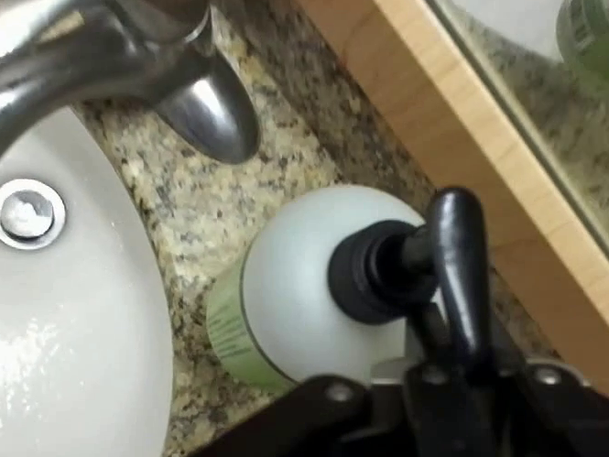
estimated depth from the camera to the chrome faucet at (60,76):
0.314 m
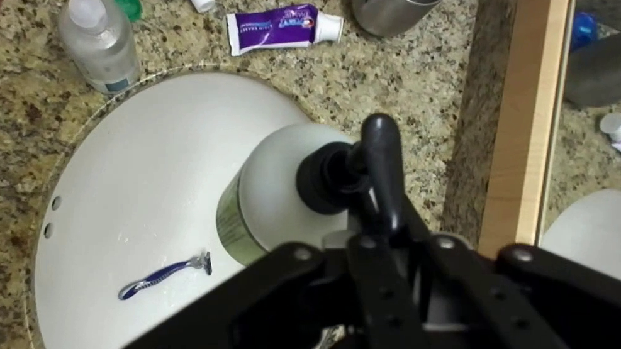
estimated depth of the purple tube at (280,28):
0.526 m
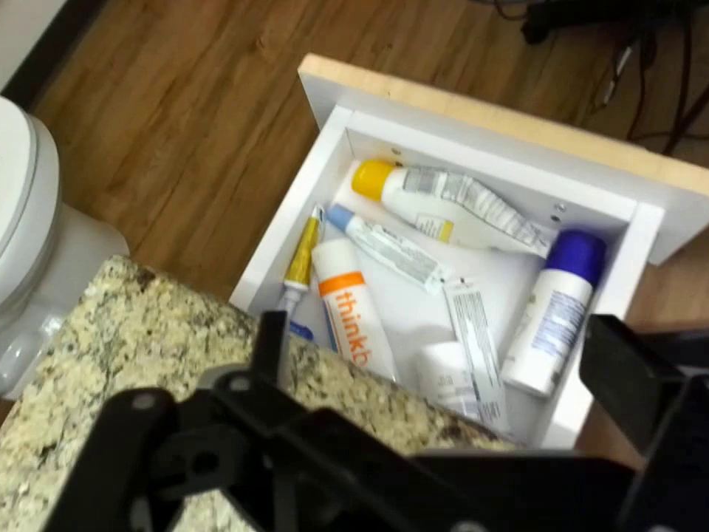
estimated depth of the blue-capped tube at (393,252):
0.464 m
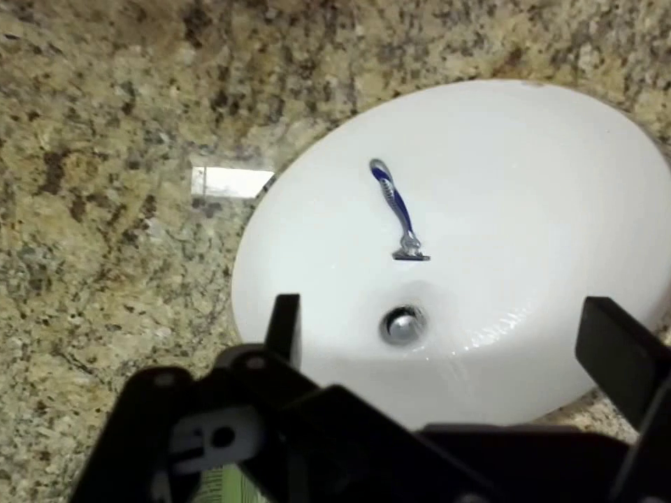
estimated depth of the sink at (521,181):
0.417 m
